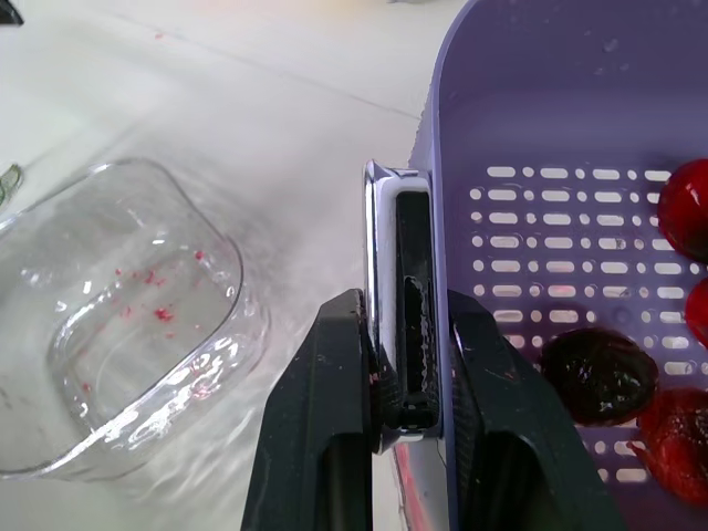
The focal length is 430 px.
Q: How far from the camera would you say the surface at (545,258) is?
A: 0.146 metres
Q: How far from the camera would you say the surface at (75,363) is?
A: 0.283 metres
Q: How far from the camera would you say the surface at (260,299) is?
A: 0.284 metres
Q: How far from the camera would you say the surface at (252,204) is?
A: 0.328 metres
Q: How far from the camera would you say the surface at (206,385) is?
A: 0.262 metres
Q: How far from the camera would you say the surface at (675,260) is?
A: 0.139 metres
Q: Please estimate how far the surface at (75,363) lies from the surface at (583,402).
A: 0.297 metres
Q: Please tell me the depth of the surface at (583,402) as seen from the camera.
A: 0.123 metres
